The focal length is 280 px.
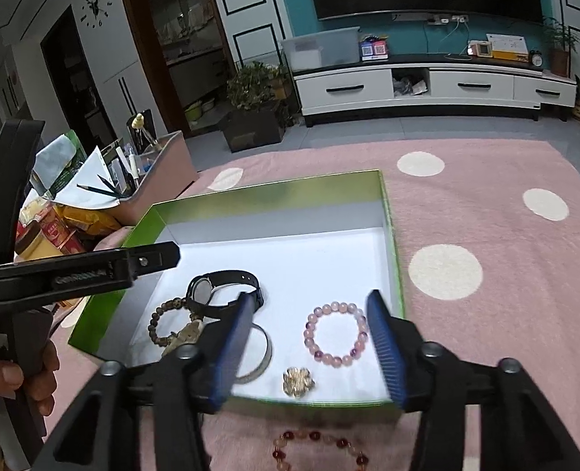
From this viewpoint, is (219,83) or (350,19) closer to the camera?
(350,19)

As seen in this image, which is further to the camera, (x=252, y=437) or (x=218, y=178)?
(x=218, y=178)

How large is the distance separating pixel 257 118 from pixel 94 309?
1615 mm

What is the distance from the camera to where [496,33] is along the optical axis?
111.3 cm

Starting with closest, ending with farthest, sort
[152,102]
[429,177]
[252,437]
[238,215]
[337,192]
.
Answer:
1. [252,437]
2. [337,192]
3. [238,215]
4. [429,177]
5. [152,102]

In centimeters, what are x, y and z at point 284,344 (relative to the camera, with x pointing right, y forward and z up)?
(-0.6, 22.0, -9.1)

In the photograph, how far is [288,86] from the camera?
1740mm

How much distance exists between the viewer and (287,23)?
1.524 m

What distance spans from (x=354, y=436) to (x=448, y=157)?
38.7 cm

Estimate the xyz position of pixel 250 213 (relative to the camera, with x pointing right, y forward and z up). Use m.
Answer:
(-0.044, 0.306, 0.024)

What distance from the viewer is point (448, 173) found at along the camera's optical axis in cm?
33.2

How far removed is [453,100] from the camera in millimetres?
1354

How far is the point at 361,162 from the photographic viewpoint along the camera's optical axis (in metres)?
0.407

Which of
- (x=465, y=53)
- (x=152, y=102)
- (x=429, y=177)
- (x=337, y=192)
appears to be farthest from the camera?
(x=152, y=102)

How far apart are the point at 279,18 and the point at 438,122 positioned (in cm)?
129.7

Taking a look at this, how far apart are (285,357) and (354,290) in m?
0.086

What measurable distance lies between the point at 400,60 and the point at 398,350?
179.0 cm

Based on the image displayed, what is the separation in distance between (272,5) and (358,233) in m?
1.971

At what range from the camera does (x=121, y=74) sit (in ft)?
6.546

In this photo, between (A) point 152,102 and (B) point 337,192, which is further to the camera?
(A) point 152,102

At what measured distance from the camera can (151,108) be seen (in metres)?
2.229

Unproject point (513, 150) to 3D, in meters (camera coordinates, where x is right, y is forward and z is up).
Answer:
(0.363, 0.329, 0.139)

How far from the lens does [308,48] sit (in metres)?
1.410
